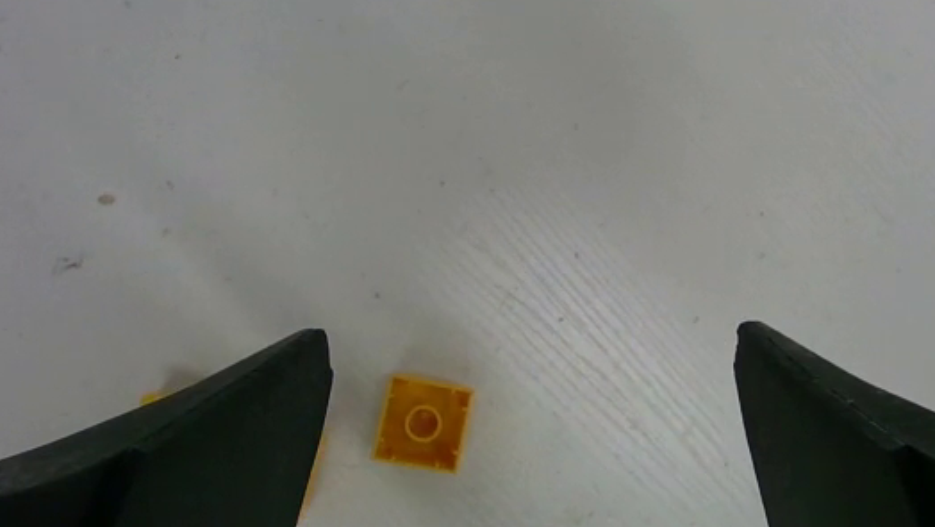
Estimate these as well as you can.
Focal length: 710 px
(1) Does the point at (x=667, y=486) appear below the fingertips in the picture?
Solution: Yes.
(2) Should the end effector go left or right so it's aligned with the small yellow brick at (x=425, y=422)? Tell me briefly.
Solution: I'm going with left.
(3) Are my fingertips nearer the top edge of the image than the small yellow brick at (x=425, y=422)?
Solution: Yes.
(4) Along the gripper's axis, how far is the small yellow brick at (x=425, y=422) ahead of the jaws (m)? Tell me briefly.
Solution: 0.038 metres or so.
